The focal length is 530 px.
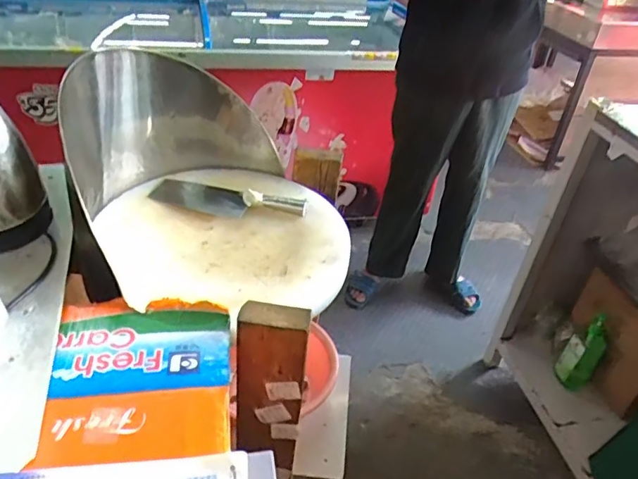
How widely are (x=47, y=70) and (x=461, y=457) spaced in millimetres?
1731

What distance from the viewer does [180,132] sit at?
1142 mm

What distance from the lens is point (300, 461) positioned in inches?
46.84

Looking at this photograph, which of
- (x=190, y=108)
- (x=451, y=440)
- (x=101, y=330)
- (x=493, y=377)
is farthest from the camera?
(x=493, y=377)

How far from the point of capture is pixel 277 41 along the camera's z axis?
2.470 m

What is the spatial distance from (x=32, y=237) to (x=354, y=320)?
4.365 feet

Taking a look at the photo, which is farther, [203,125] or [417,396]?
[417,396]

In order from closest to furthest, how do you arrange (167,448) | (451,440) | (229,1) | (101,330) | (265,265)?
(167,448)
(101,330)
(265,265)
(451,440)
(229,1)

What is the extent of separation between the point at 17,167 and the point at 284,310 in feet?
1.512

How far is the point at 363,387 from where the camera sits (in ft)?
5.736

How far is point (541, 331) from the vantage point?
1.755m

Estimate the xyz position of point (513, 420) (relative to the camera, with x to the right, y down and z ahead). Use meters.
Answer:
(0.602, 0.560, 1.643)

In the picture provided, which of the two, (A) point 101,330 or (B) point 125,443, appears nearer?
(B) point 125,443

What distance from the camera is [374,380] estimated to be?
1.755 meters

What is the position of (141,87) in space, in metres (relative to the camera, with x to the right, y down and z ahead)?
(-0.327, -0.279, 0.974)

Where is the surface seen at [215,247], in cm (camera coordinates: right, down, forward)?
(-19.4, 1.5, 98.9)

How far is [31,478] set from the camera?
0.531 m

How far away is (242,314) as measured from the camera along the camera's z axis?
0.745m

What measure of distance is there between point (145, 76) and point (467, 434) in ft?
4.362

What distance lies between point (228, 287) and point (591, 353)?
1.170 metres

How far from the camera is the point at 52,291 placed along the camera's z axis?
78.1 cm

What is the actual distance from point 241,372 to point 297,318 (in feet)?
0.503

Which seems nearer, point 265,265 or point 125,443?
point 125,443
